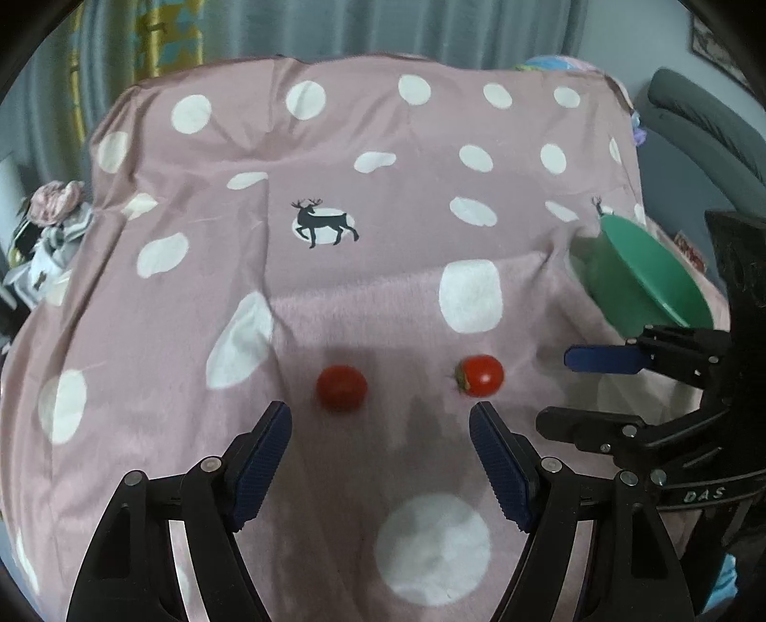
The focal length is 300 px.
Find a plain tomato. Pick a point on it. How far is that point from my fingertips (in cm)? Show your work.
Where the fingertips would meet: at (380, 403), depth ≈ 13.1 cm
Plain tomato: at (341, 388), depth ≈ 16.7 cm
Forward = object depth − fingertip depth = 16.7 − 13.1 = 3.6 cm
Right of the fingertips ≈ -2.2 cm
Down from the fingertips ≈ 0.1 cm
Distance = √(forward² + right² + down²) = √(3.6² + (-2.2)² + 0.1²) = 4.2 cm
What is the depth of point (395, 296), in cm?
21.4
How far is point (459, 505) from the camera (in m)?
0.14
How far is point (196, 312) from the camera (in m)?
0.21
